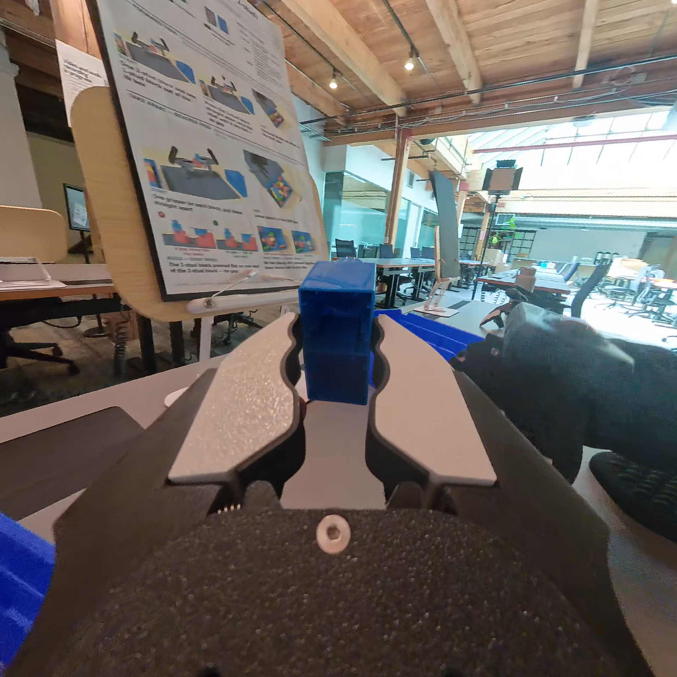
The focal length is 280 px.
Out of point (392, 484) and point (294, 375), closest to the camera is point (392, 484).
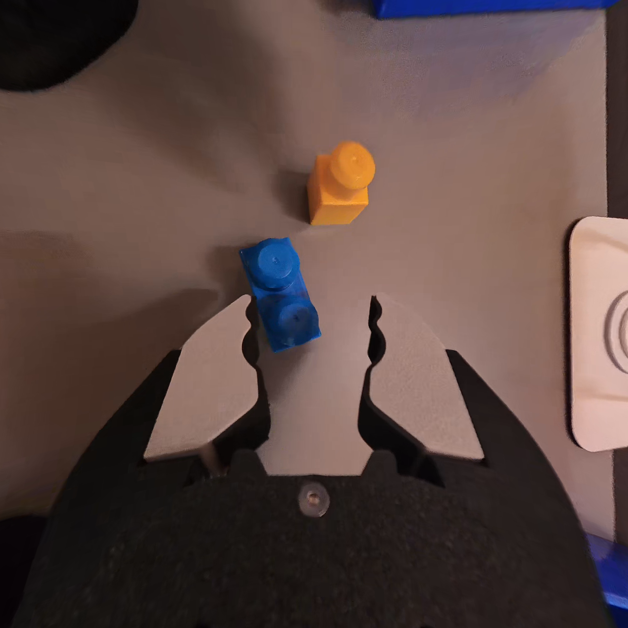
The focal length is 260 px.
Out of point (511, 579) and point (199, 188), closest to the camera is point (511, 579).
